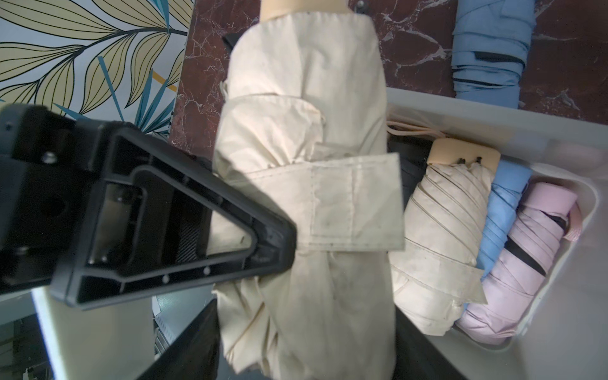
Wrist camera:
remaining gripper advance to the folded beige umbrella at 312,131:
1.2 cm.
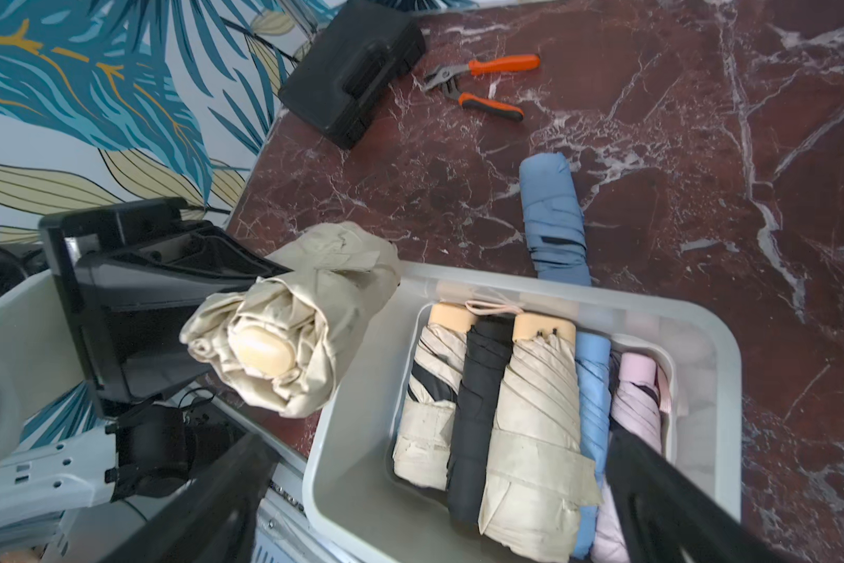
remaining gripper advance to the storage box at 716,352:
10.7 cm.
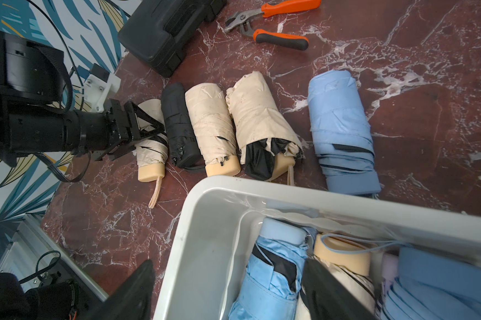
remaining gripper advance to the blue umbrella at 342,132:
15.9 cm.
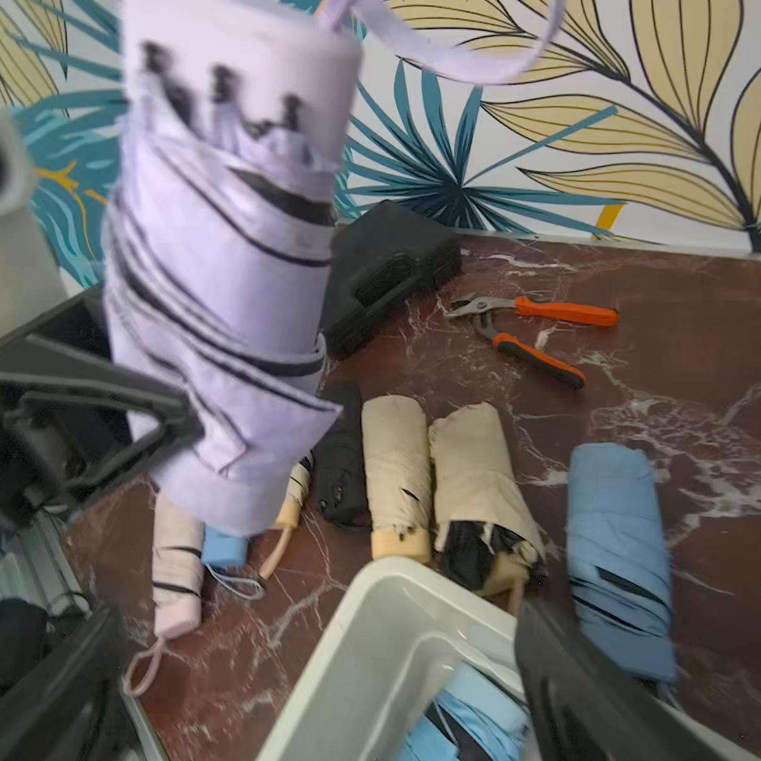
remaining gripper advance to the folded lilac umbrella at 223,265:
4.0 cm.
